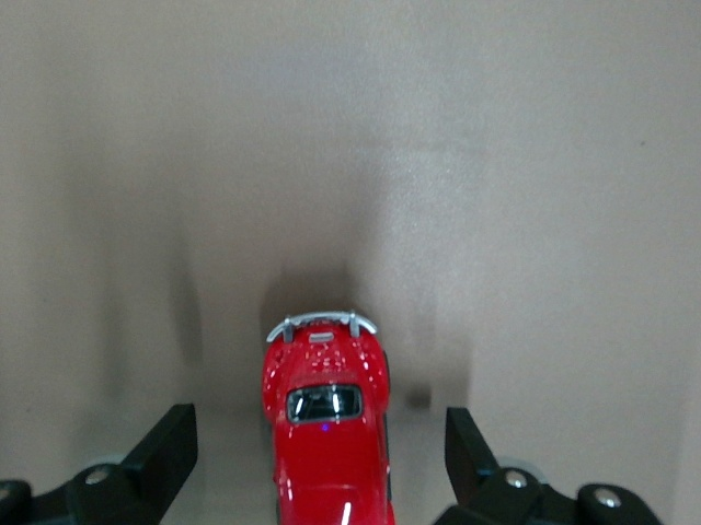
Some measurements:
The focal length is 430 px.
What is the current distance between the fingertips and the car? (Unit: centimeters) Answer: 3.2
